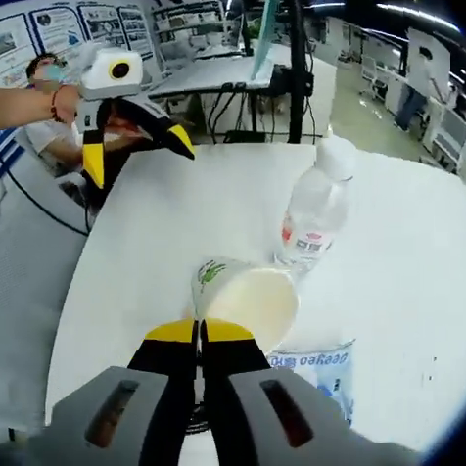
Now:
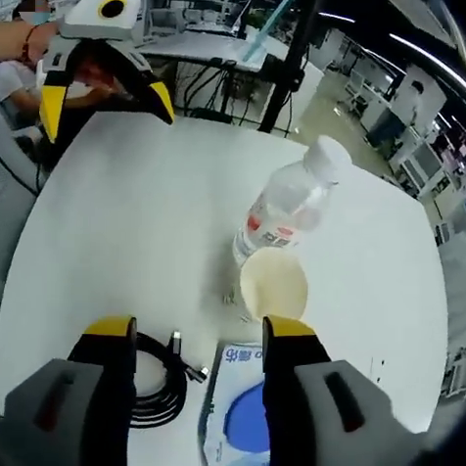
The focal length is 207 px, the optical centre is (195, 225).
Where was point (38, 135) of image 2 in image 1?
[81, 180]
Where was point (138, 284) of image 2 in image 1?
[188, 304]
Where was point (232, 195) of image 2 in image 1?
[269, 210]
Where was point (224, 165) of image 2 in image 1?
[258, 184]
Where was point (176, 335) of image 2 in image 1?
hidden
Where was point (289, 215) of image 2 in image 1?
[316, 219]
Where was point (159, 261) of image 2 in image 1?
hidden
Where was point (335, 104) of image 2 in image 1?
[358, 96]
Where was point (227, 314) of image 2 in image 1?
hidden
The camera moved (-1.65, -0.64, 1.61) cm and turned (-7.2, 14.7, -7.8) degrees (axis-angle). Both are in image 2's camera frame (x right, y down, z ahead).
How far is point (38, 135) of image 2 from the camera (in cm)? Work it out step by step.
Match in image 1: (81, 180)
Lens distortion: too large to triangulate
Estimated depth ≈ 54.4 cm
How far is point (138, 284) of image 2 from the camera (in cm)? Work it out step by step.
Match in image 1: (188, 304)
Lens distortion: too large to triangulate
Estimated depth ≈ 22.4 cm
